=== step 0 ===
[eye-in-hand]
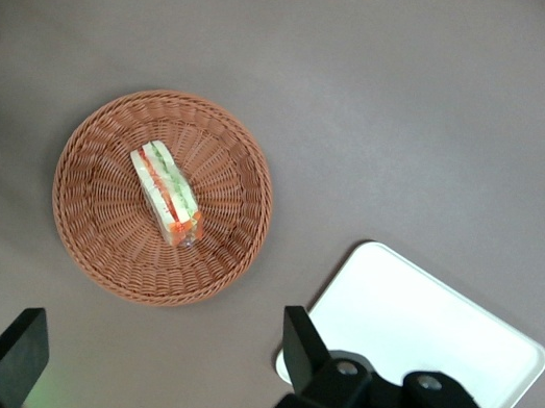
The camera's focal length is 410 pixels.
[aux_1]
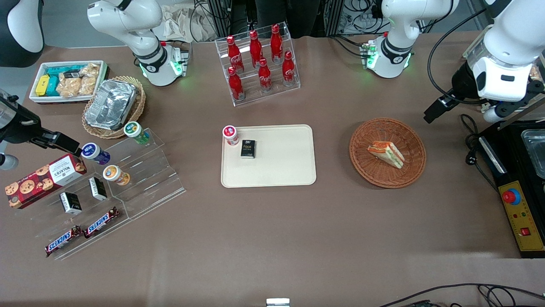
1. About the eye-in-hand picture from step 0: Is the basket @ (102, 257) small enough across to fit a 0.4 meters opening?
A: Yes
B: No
A
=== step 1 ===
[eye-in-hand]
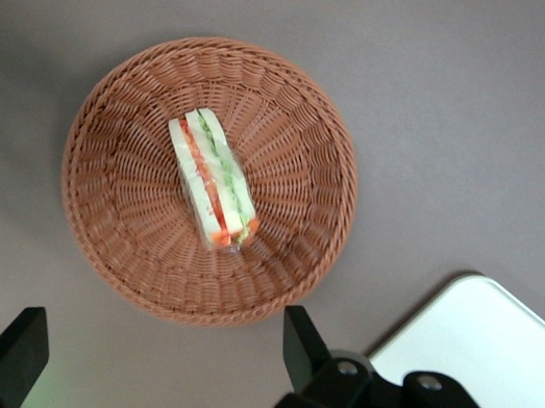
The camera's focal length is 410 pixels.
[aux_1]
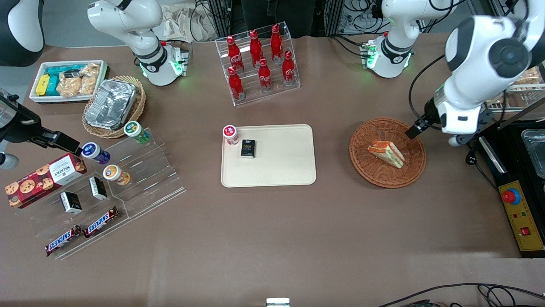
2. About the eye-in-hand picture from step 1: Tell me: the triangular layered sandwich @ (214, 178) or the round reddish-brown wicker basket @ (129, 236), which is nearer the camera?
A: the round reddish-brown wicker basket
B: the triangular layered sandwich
B
